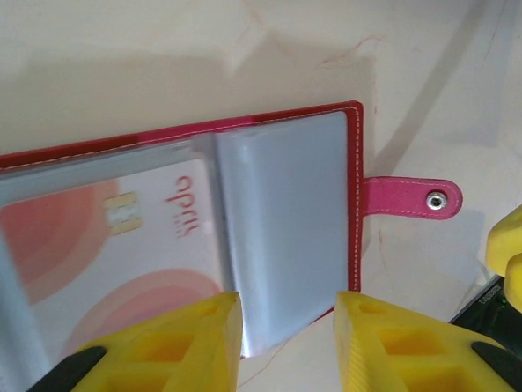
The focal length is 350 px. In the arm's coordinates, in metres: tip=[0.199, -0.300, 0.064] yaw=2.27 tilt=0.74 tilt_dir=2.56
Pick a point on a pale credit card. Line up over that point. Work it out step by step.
Pale credit card: pixel (114, 234)
Going straight down, the gripper lands at: (215, 260)
Gap right in the image ≈ -0.031 m
Gap up in the image ≈ 0.019 m
Image right, in the arm's axes = (cos(yaw), sin(yaw)) = (cos(2.27), sin(2.27)) = (-0.644, 0.765)
Image up, in the arm's axes = (-sin(yaw), cos(yaw)) = (-0.765, -0.644)
Move = gap right * image right + gap up * image up = -0.031 * (-0.644, 0.765) + 0.019 * (-0.765, -0.644) = (0.005, -0.036) m
Goal = tip + move = (0.199, -0.300) + (0.005, -0.036) = (0.204, -0.336) m
Length of the move = sqrt(0.005^2 + (-0.036)^2) = 0.036 m
Lined up before the move (within 0.02 m)? 0.036 >= 0.02, so no
